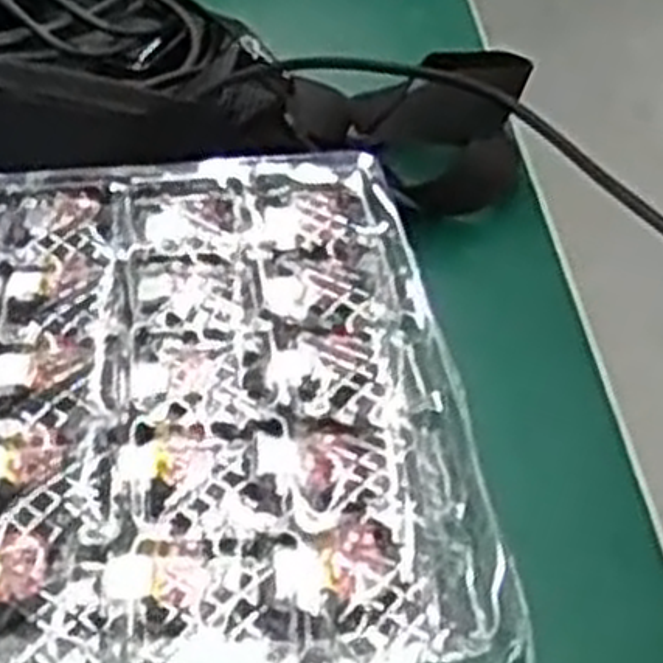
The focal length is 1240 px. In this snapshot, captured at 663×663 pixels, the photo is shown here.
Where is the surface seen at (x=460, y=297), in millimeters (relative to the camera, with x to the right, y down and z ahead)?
(59, -17, 588)

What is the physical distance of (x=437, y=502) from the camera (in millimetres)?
421

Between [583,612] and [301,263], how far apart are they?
0.170 m

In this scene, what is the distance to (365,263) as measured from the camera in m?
0.516

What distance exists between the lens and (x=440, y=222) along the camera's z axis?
0.614 metres

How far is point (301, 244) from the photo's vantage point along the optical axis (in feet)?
1.723

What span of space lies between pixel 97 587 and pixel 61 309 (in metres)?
0.134

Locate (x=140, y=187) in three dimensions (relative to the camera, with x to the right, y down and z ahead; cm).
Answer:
(-8.5, -6.4, 54.6)

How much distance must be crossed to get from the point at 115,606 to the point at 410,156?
12.50 inches

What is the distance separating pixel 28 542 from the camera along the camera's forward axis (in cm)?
40.4

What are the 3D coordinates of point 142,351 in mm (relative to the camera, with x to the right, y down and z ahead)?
(-72, 8, 474)

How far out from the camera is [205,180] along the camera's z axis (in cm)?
55.4

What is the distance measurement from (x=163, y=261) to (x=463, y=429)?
0.492 ft

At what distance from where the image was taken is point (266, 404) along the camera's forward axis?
0.457 metres

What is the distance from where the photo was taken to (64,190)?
0.551 m

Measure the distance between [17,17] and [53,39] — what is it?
0.024 meters

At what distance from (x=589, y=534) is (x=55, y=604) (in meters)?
0.201

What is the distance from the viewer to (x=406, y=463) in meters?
0.435
